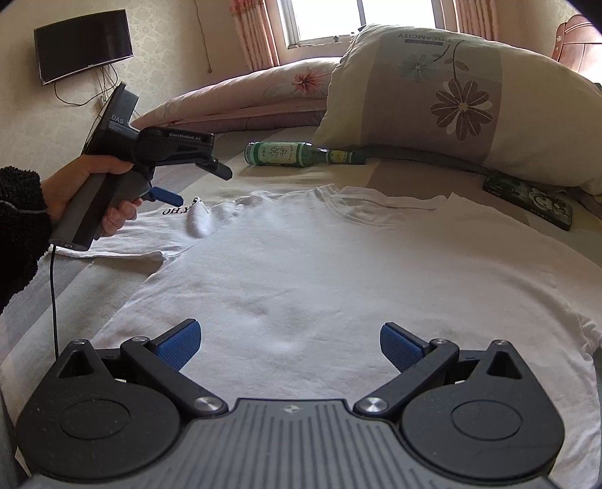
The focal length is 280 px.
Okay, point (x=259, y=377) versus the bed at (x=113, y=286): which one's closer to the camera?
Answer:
Point (x=259, y=377)
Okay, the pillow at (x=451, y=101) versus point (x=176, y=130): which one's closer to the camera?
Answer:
Point (x=176, y=130)
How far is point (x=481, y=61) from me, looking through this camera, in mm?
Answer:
306 mm
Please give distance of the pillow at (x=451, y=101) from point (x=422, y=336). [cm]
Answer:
38.8 cm
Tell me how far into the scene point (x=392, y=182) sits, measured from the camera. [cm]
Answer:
39.3 cm
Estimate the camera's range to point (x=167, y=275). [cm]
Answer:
30.7 cm
